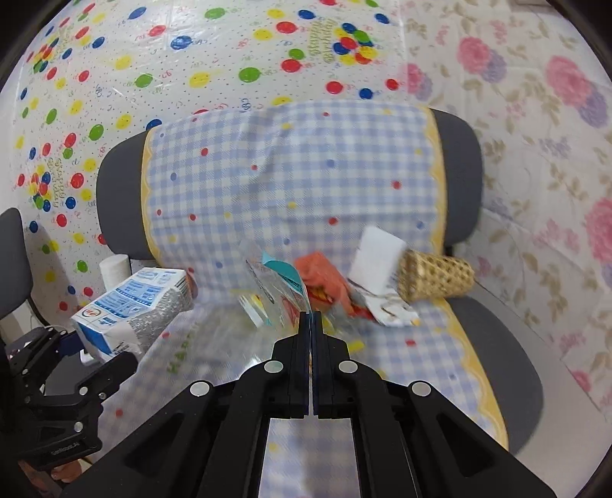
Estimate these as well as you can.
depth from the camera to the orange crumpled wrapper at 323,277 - 37 cm.
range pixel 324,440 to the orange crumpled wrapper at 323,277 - 24 cm.
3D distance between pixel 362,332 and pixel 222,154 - 36 cm.
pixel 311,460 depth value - 17 cm.
